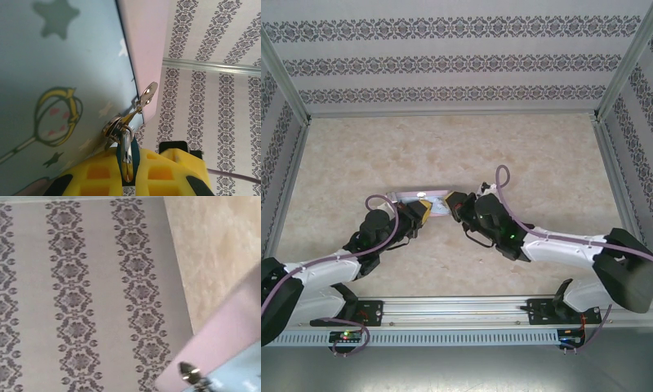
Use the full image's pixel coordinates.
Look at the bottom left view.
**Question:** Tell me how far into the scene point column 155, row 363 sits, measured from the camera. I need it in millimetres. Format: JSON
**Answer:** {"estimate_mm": 699}

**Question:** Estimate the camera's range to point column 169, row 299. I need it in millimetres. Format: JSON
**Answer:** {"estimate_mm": 741}

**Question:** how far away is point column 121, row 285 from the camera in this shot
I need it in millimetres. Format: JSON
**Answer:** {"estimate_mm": 749}

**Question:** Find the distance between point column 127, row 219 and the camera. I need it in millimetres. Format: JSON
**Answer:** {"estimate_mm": 802}

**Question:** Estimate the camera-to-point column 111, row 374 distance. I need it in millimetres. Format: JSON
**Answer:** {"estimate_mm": 687}

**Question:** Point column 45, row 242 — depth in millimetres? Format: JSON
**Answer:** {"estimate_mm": 766}

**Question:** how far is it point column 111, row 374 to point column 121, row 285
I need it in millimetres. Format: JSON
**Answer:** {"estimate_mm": 175}

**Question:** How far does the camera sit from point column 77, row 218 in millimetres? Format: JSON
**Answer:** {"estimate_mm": 791}

